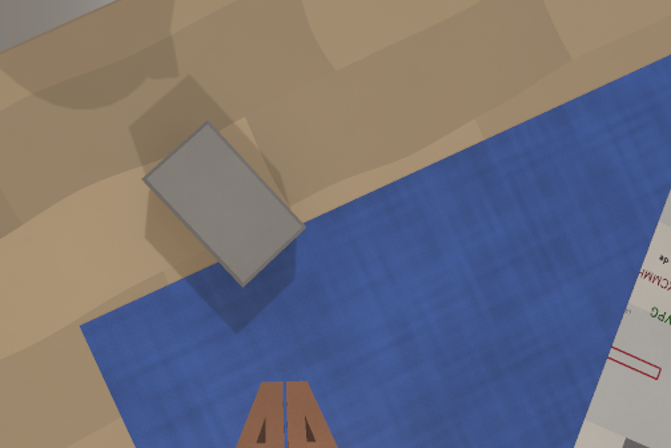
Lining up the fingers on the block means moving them 2.0 centimeters left and 0.2 centimeters up.
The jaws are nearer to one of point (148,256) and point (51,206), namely point (148,256).
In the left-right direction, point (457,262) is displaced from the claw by 7.9 centimeters right.
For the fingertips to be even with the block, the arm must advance 9.8 centimeters.
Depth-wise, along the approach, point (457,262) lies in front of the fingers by 11.9 centimeters.
